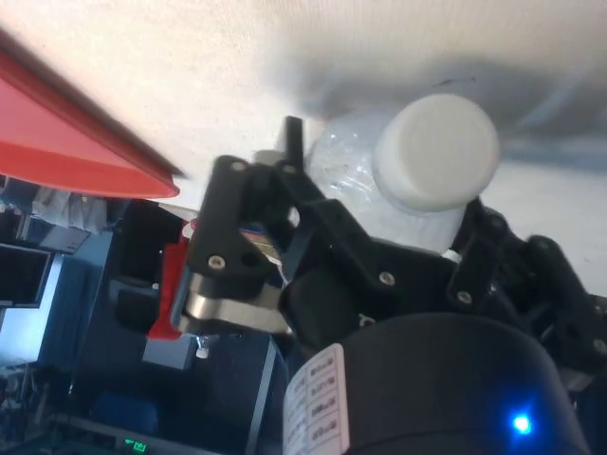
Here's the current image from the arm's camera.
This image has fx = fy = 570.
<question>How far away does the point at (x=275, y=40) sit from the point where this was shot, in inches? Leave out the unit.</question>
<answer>7</answer>
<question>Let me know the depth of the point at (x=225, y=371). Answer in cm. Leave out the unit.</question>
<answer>441</answer>
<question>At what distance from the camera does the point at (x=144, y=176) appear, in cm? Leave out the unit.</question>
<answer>50</answer>
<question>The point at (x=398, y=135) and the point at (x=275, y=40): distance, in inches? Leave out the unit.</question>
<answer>2</answer>
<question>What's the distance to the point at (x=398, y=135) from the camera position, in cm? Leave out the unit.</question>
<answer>16</answer>
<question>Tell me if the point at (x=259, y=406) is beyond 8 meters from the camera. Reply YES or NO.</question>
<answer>NO</answer>
